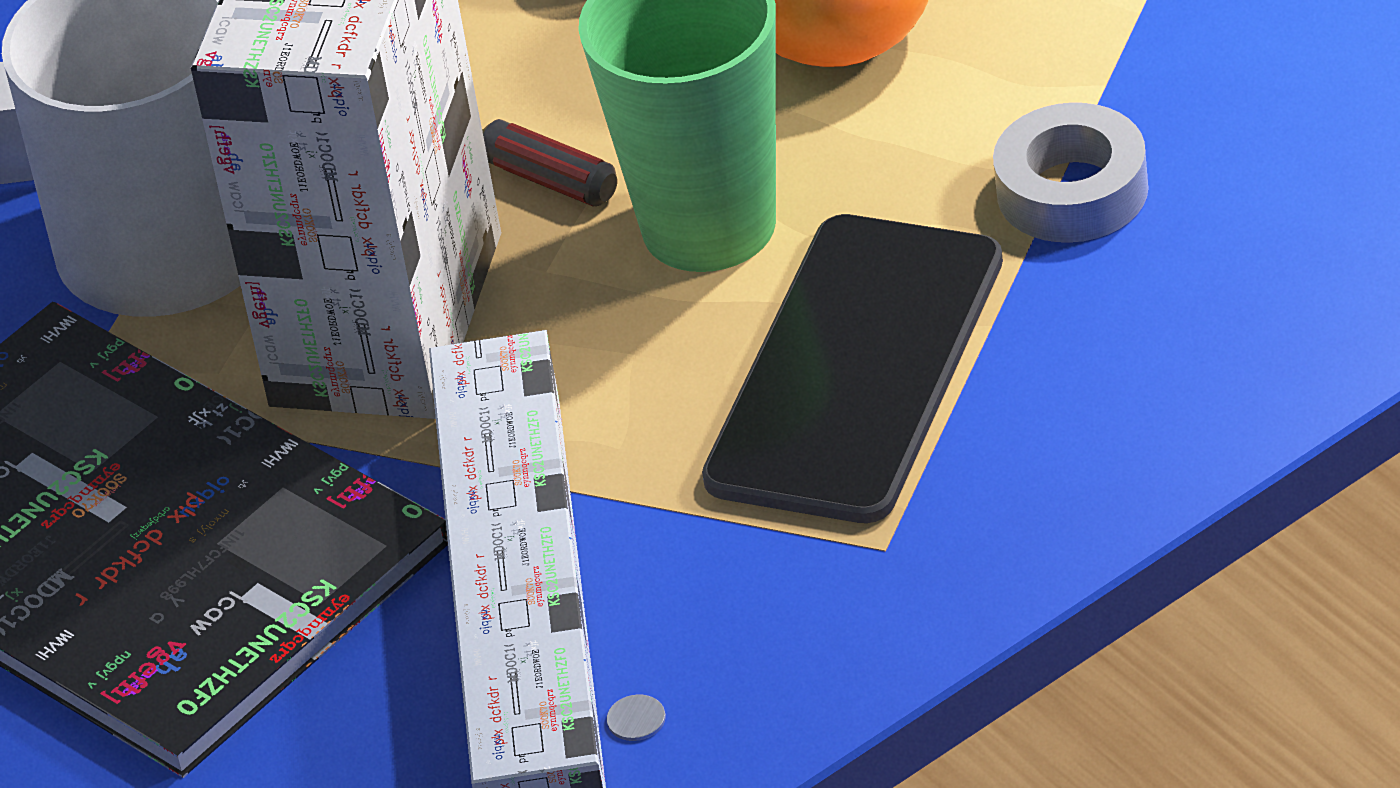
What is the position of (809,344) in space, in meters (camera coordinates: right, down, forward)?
(0.040, -0.018, 2.154)

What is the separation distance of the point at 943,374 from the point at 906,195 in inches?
4.22

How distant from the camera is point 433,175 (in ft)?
6.998

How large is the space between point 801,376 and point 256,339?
19.9cm

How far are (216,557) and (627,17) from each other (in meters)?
0.255

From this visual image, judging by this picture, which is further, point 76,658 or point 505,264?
point 505,264

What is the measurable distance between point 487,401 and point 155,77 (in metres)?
0.223

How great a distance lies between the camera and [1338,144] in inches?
87.08

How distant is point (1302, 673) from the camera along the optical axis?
319.4cm

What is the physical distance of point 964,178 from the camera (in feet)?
7.287

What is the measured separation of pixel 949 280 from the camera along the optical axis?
7.119ft

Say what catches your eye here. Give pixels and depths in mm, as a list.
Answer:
- coin [636,717]: 2040 mm
- book [174,542]: 2114 mm

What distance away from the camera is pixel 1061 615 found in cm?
205.5

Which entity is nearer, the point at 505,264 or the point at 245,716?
the point at 245,716

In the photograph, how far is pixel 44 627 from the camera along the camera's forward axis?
82.32 inches

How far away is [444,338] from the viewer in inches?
85.11

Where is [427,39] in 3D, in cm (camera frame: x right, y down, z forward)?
(-9.7, -12.7, 211.3)
